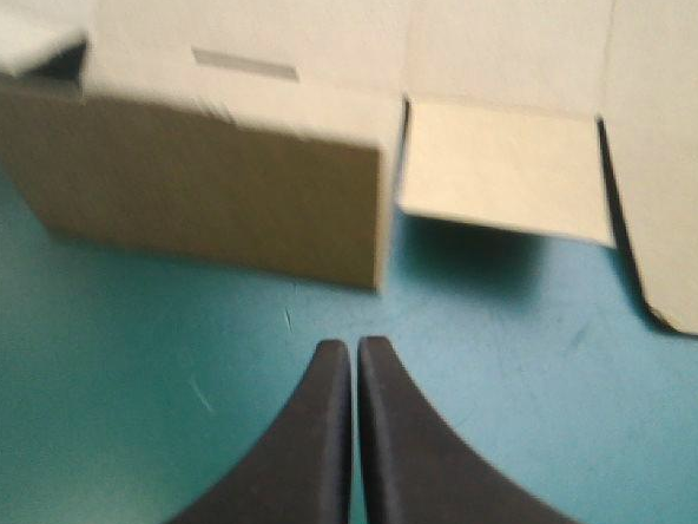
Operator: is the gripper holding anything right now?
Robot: No, nothing in it.
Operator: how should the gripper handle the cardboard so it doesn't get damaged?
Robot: Grip lightly, don't crush or crease it.
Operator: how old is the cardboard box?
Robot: Can't tell from the photo.
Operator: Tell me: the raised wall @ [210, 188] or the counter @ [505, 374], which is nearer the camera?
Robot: raised wall
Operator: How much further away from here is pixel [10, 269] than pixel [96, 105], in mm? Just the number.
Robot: 95
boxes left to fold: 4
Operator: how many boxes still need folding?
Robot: 4 boxes
